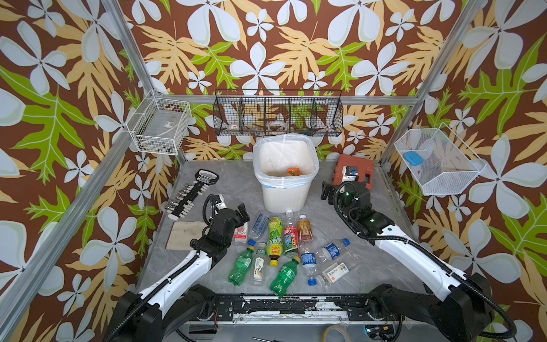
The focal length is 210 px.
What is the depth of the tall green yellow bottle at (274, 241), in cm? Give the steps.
Edges: (273, 266), (275, 216)
True span ≈ 20.8 cm
Span in pixels = √((275 - 273)² + (266 - 216)²) = 50 px
Distance from the camera = focal length × true span / span in pixels = 210 × 20.8 / 50 = 87.4 cm
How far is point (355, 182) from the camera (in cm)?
61.7
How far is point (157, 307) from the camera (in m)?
0.42
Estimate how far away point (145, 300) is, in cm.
42.5
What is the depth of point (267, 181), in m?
0.78
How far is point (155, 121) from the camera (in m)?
0.89
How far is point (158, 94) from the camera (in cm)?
92.9
